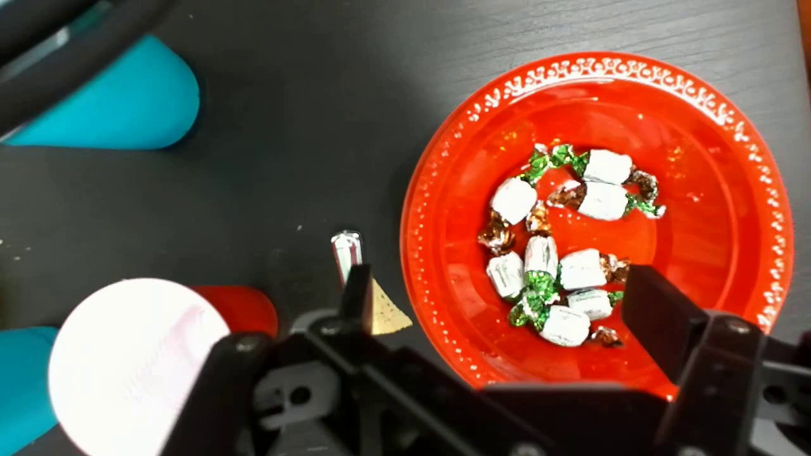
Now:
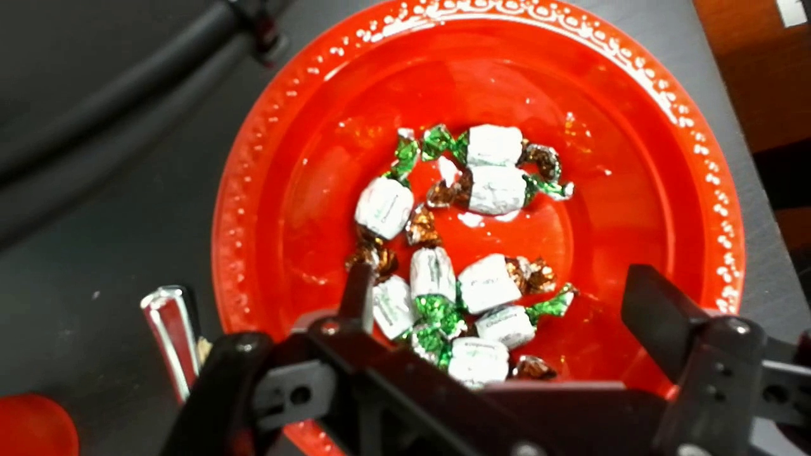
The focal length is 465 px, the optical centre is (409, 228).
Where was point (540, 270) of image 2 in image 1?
[625, 266]
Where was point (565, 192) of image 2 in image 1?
[657, 212]
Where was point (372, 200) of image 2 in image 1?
[505, 195]
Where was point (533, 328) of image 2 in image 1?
[611, 308]
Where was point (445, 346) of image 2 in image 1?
[544, 309]
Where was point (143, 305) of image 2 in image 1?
[332, 240]
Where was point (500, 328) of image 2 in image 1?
[586, 303]
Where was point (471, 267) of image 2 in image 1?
[571, 255]
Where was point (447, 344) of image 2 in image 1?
[545, 307]
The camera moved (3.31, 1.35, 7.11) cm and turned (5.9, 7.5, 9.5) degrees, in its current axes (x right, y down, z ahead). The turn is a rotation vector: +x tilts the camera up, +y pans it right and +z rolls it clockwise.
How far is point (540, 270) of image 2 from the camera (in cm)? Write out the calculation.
In image 1: (625, 266)
Lens distortion: small
Without the rotation = (625, 266) rotated by (-5.9, -7.5, -9.5) degrees = (564, 281)
Disparity in x = 564 - 540 = 24 px
Pixels from centre = 564 - 409 = 155 px
Depth = (focal length * move right - pixels from centre * move ahead) / disparity = (465 * 3.31 - 155 * 7.11) / 24 = (1539.15 - 1102.05) / 24 = 437.1 / 24 = 18.2 cm
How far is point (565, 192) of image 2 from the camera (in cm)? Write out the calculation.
In image 1: (657, 212)
Lens distortion: small
Without the rotation = (657, 212) rotated by (-5.9, -7.5, -9.5) degrees = (582, 226)
Disparity in y = 226 - 192 = 34 px
Pixels from centre = 226 - 228 = -2 px
Depth = (focal length * move down - pixels from centre * move ahead) / disparity = (465 * 1.35 - (-2) * 7.11) / 34 = (627.75 - (-14.22)) / 34 = 641.97 / 34 = 18.9 cm
